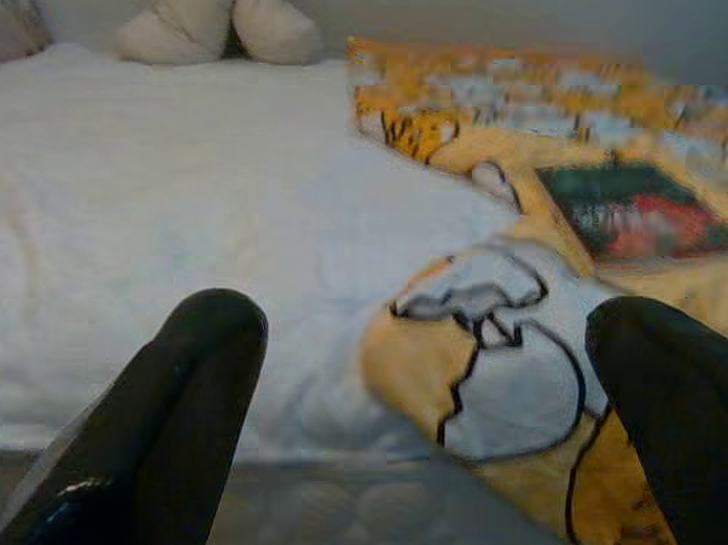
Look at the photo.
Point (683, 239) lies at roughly 450 mm from the camera.
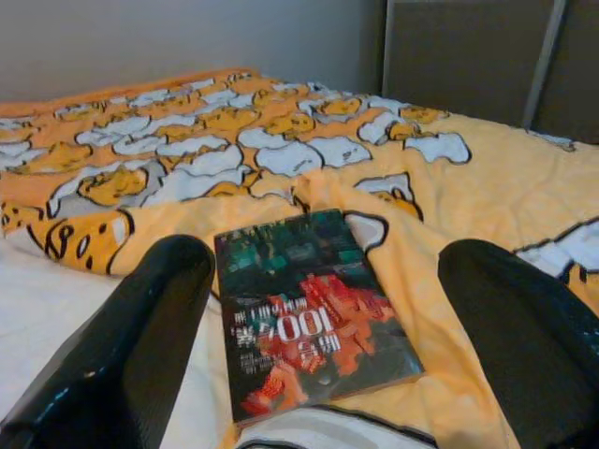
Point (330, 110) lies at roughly 841 mm from the camera.
